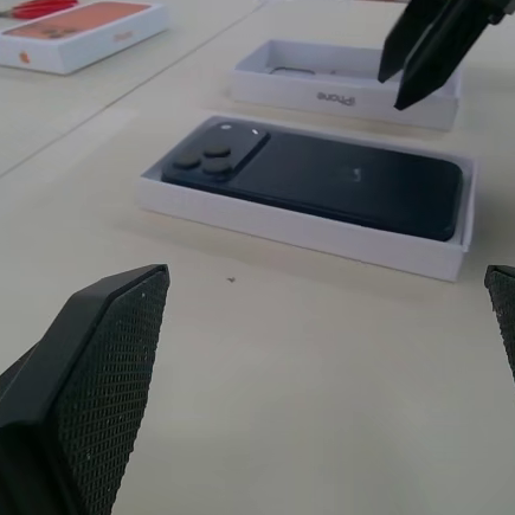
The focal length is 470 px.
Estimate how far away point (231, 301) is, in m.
0.207
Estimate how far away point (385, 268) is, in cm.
22.6
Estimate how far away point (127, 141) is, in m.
0.326
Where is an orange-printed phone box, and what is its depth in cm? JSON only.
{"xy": [65, 42], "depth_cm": 42.0}
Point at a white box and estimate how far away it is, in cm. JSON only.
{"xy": [281, 84], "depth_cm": 36.6}
